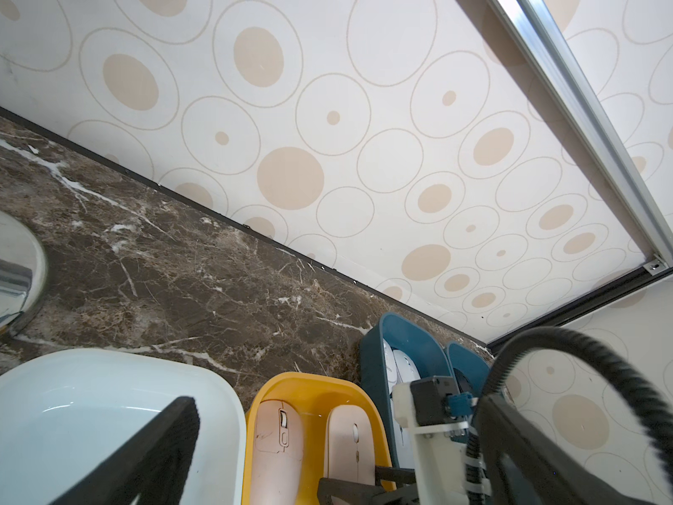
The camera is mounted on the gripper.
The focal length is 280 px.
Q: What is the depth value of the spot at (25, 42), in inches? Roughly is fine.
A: about 12 inches
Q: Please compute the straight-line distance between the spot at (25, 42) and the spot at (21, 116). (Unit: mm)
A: about 90 millimeters
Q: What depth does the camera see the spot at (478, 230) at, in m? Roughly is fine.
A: about 0.55 meters
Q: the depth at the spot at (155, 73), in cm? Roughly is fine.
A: about 34 centimeters
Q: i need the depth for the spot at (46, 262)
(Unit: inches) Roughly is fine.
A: about 10 inches
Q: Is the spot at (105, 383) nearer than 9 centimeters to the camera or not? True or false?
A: false
